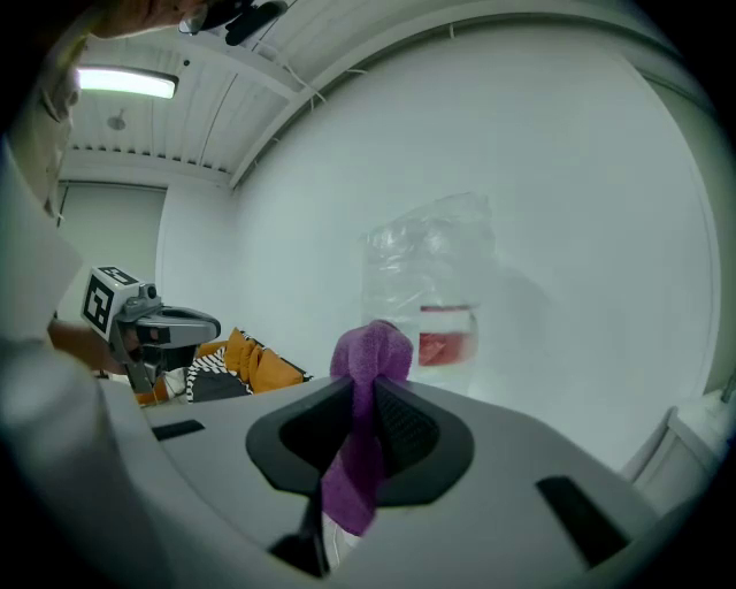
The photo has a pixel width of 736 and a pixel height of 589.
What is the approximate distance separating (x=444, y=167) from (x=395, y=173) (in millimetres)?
217

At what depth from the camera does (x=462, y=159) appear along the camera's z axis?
504mm

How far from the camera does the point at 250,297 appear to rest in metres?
1.524

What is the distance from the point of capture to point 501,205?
44.4 centimetres

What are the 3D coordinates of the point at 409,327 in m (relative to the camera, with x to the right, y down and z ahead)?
(0.066, 0.059, 0.278)

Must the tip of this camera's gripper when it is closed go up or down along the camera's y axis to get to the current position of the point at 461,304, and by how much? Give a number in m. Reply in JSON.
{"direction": "up", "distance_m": 0.031}

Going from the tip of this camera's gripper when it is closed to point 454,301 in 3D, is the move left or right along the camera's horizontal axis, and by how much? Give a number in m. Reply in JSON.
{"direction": "right", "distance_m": 0.148}

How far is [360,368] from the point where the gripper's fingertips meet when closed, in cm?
0.3

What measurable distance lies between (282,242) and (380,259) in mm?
1131

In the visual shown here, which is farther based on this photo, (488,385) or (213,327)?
(488,385)

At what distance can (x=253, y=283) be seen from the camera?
1475 millimetres

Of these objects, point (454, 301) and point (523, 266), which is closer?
point (454, 301)

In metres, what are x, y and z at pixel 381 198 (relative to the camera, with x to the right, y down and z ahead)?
(0.051, -0.411, 0.710)

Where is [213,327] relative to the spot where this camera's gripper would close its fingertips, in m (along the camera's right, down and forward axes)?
(-0.186, -0.009, 0.063)

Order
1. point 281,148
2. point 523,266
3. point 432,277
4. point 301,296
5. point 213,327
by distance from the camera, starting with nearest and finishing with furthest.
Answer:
1. point 213,327
2. point 432,277
3. point 523,266
4. point 301,296
5. point 281,148

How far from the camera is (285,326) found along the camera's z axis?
3.701ft

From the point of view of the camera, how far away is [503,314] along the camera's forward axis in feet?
1.462

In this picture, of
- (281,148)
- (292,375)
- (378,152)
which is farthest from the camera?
(281,148)

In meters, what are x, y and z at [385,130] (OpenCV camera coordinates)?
(0.082, -0.815, 0.690)

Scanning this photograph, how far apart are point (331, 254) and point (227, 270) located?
2.042 m

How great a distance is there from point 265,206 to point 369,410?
1.896 meters

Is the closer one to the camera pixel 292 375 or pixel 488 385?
pixel 488 385

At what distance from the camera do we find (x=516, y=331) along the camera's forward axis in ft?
1.379

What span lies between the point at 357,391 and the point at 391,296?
21.4cm

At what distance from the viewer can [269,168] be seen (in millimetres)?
1472

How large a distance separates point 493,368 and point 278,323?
4.220 feet

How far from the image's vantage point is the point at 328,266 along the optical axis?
0.894m
